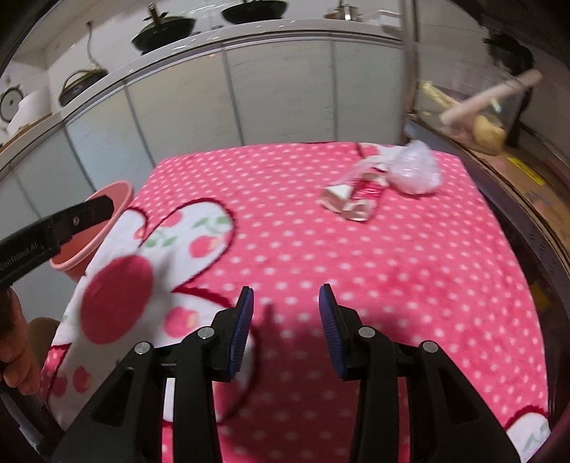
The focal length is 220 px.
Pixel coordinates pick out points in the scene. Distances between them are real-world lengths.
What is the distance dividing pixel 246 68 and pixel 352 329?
83.0cm

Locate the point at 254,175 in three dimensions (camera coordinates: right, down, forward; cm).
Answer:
(-4.0, -7.7, 27.9)

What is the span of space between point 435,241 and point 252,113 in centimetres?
77.6

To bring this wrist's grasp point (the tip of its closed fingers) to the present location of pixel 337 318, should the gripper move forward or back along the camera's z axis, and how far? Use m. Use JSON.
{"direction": "back", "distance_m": 0.040}

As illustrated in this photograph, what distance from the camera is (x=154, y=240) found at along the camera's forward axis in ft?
0.71

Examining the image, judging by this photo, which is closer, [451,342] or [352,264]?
[451,342]

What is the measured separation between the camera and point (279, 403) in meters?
0.11

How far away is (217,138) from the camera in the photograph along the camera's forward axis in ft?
2.55

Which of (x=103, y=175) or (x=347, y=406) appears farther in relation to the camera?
(x=103, y=175)

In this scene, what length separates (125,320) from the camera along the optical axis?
0.491 ft

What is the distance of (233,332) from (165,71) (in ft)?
2.84

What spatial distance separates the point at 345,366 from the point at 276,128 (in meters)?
0.87

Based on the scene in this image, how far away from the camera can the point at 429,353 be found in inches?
2.33

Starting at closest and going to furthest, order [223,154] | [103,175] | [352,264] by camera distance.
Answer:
[352,264], [223,154], [103,175]

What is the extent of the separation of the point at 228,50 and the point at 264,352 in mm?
841

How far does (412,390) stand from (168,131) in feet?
3.07

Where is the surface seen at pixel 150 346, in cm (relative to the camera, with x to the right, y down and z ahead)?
(-5.1, 4.2, 6.3)

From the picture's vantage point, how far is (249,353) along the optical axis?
13.2cm

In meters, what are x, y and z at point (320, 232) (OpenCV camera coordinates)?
(0.033, -0.002, 0.203)

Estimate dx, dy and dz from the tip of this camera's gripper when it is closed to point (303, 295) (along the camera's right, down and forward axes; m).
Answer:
(0.012, 0.010, 0.031)

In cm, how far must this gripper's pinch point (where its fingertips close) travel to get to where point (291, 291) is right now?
3.6

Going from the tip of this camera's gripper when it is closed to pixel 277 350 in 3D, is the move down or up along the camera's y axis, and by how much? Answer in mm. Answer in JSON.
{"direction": "down", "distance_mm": 41}

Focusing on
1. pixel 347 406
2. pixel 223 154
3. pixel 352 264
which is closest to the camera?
pixel 347 406

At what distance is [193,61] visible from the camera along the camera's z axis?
1.757ft

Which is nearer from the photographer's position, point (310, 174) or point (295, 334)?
point (295, 334)

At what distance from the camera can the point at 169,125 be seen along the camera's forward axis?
2.242 ft

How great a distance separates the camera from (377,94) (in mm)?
744
